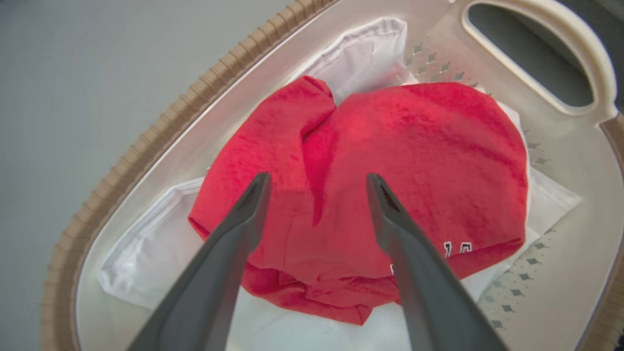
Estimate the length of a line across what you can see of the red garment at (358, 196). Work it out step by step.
True span ≈ 16.8 cm
Edges: (353, 323), (363, 94)
Apparent span = √((363 − 353)² + (323 − 94)²) = 229 px
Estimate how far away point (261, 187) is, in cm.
9.3
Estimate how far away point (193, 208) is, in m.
0.13
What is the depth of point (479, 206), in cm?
15.1
